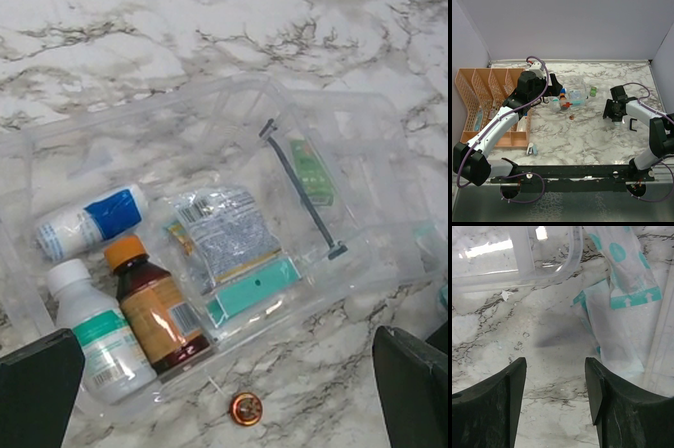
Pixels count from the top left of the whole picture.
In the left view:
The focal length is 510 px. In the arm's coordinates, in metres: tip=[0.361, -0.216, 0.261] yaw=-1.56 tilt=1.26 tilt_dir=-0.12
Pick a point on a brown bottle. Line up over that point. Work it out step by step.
Brown bottle: at (159, 314)
Going straight down, the gripper lands at: (128, 401)
Offset right in the picture ≈ 0.022 m
Offset up in the picture ≈ 0.063 m
Picture right, in the arm's axes = (cos(yaw), sin(yaw)) = (cos(-1.56), sin(-1.56)) = (0.011, -1.000)
Picture up, in the arm's axes = (-sin(yaw), cos(yaw)) = (1.000, 0.011)
Move = offset right × picture right + offset up × picture up = 0.022 × (0.011, -1.000) + 0.063 × (1.000, 0.011) = (0.063, -0.021) m
Target = tip + move = (0.361, -0.216) + (0.063, -0.021) = (0.424, -0.237) m
Distance to move = √(0.063² + (-0.021)²) = 0.066 m
Lined up already (within 0.02 m)? 0.066 ≥ 0.02, so no
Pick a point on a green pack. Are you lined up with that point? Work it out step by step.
Green pack: at (308, 171)
Going straight down, the gripper lands at: (128, 401)
Offset right in the picture ≈ 0.115 m
Offset up in the picture ≈ 0.166 m
Picture right, in the arm's axes = (cos(yaw), sin(yaw)) = (cos(-1.56), sin(-1.56)) = (0.011, -1.000)
Picture up, in the arm's axes = (-sin(yaw), cos(yaw)) = (1.000, 0.011)
Move = offset right × picture right + offset up × picture up = 0.115 × (0.011, -1.000) + 0.166 × (1.000, 0.011) = (0.167, -0.113) m
Target = tip + move = (0.361, -0.216) + (0.167, -0.113) = (0.528, -0.329) m
Distance to move = √(0.167² + (-0.113)²) = 0.202 m
Lined up (within 0.02 m)? 0.202 ≥ 0.02, so no
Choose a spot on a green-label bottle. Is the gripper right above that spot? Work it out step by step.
Green-label bottle: at (102, 344)
Going straight down, the gripper lands at: (128, 401)
Offset right in the picture ≈ -0.015 m
Offset up in the picture ≈ 0.039 m
Picture right, in the arm's axes = (cos(yaw), sin(yaw)) = (cos(-1.56), sin(-1.56)) = (0.011, -1.000)
Picture up, in the arm's axes = (-sin(yaw), cos(yaw)) = (1.000, 0.011)
Move = offset right × picture right + offset up × picture up = -0.015 × (0.011, -1.000) + 0.039 × (1.000, 0.011) = (0.039, 0.015) m
Target = tip + move = (0.361, -0.216) + (0.039, 0.015) = (0.400, -0.201) m
Distance to move = √(0.039² + 0.015²) = 0.042 m
Lined up (within 0.02 m)? 0.042 ≥ 0.02, so no
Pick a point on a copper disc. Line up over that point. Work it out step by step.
Copper disc: at (246, 406)
Going straight down, the gripper lands at: (128, 401)
Offset right in the picture ≈ 0.103 m
Offset up in the picture ≈ 0.008 m
Picture right, in the arm's axes = (cos(yaw), sin(yaw)) = (cos(-1.56), sin(-1.56)) = (0.011, -1.000)
Picture up, in the arm's axes = (-sin(yaw), cos(yaw)) = (1.000, 0.011)
Move = offset right × picture right + offset up × picture up = 0.103 × (0.011, -1.000) + 0.008 × (1.000, 0.011) = (0.009, -0.103) m
Target = tip + move = (0.361, -0.216) + (0.009, -0.103) = (0.370, -0.319) m
Distance to move = √(0.009² + (-0.103)²) = 0.103 m
Lined up already (within 0.02 m)? 0.103 ≥ 0.02, so no
